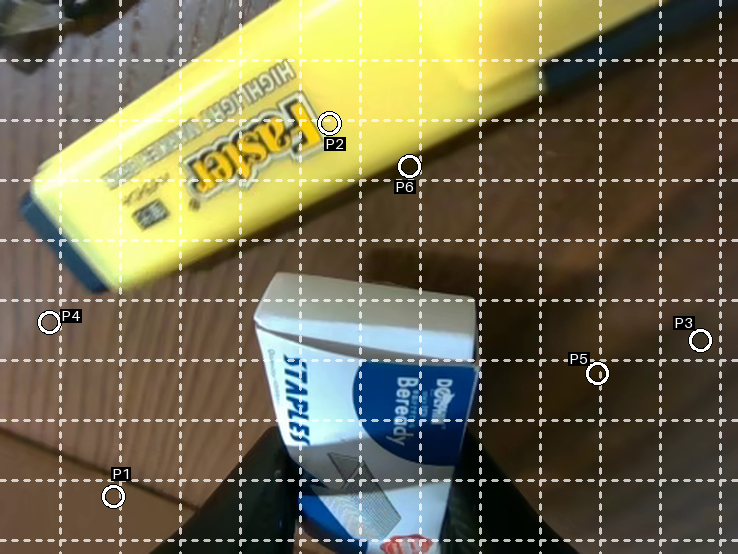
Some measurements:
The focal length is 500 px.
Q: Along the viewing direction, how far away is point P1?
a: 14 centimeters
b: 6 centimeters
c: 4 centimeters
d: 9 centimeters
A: a: 14 centimeters
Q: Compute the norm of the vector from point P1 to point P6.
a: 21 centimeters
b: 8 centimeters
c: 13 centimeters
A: c: 13 centimeters
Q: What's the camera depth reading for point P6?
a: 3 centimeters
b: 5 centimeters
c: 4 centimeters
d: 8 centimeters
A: d: 8 centimeters
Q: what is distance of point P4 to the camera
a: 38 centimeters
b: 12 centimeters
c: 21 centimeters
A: b: 12 centimeters
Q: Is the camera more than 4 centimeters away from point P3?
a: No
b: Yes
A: b: Yes
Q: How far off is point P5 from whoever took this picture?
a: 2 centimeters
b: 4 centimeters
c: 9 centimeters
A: c: 9 centimeters
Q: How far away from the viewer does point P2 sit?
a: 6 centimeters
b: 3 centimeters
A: a: 6 centimeters
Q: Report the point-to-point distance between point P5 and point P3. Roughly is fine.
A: 2 centimeters
